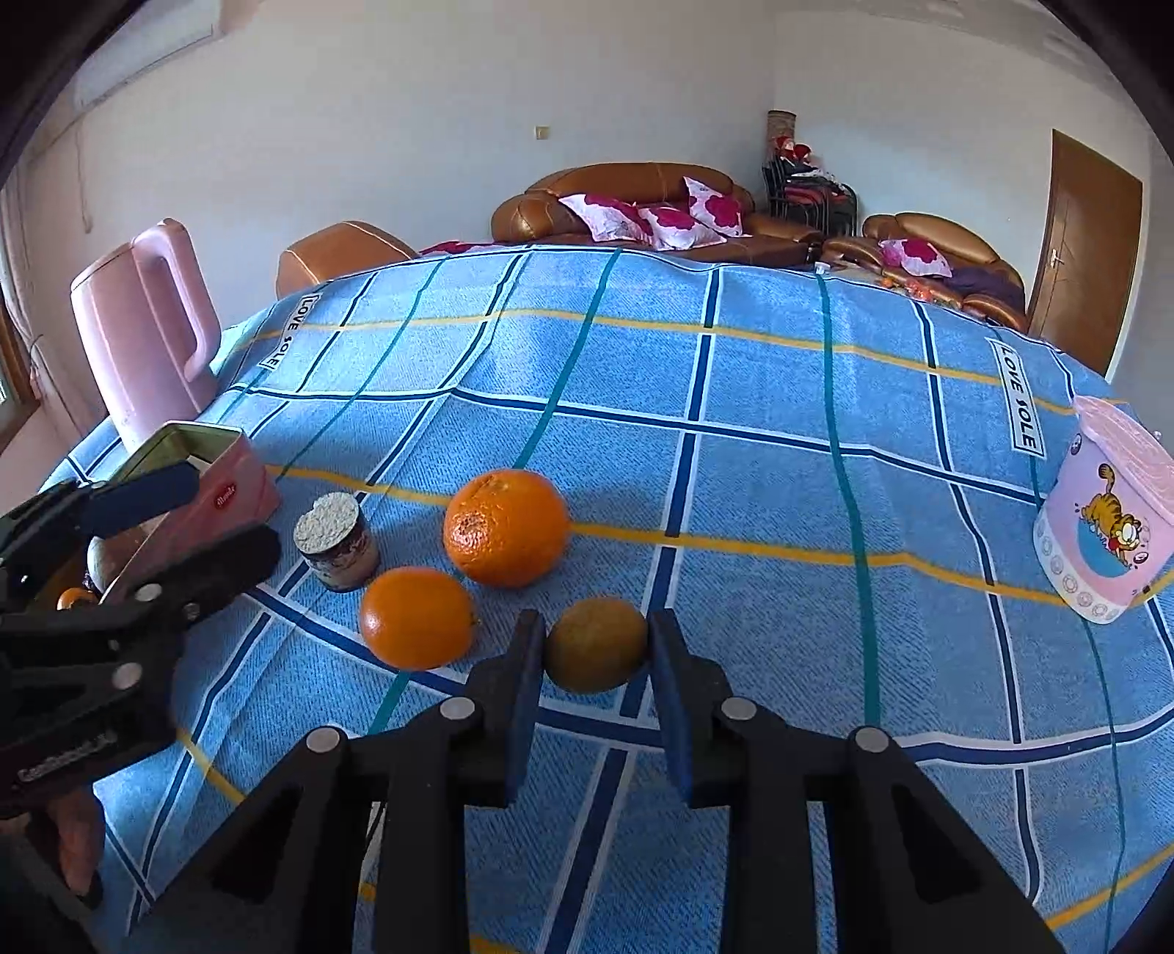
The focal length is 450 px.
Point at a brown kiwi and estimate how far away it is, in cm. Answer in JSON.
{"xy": [596, 652], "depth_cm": 10.7}
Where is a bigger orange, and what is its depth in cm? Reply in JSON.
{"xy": [507, 528], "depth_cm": 14.8}
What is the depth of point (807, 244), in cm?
246.5
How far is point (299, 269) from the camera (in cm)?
93.0
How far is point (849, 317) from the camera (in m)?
0.242
